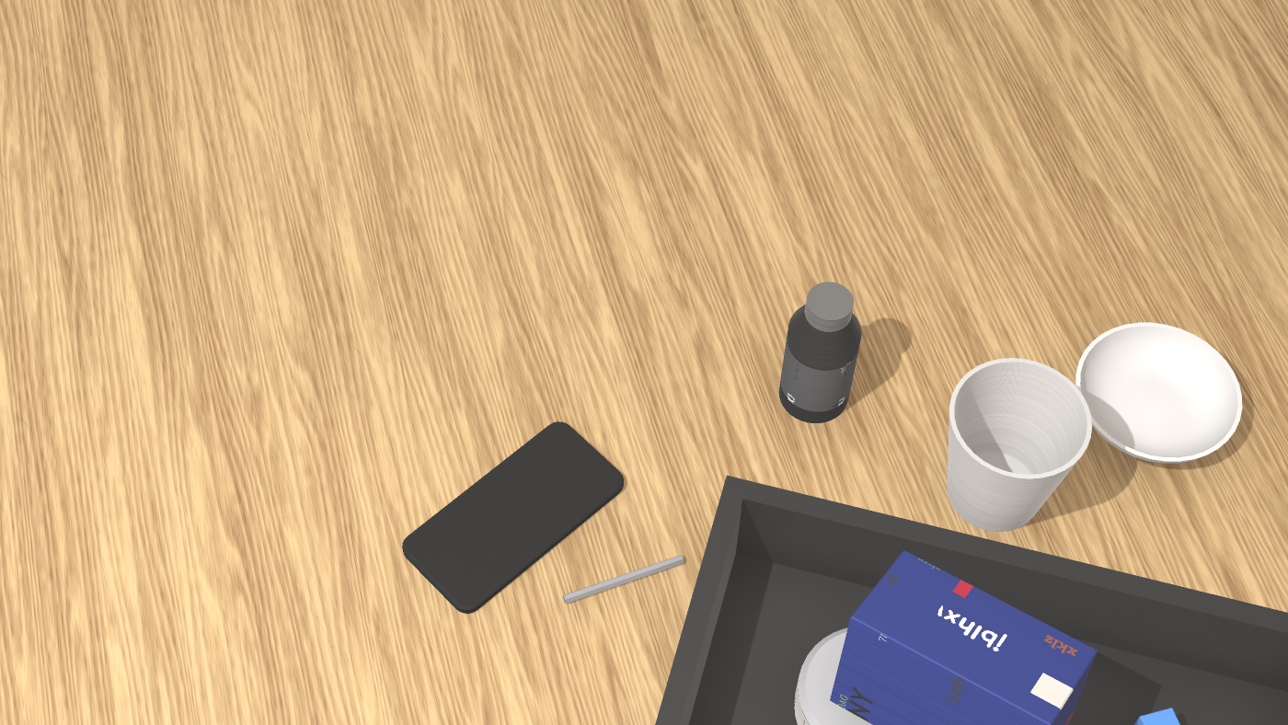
Camera-to-cup at (x=1012, y=437) range? 1.17m.
Tell me the distance from the viewpoint to the bottle at (x=821, y=355). 1.14m.
How far into the scene is the bowl at (x=1159, y=392), counting from the camera? 1.22m.
Is distance camera to point (x=163, y=719) smaller than 2m? (yes/no) Yes.
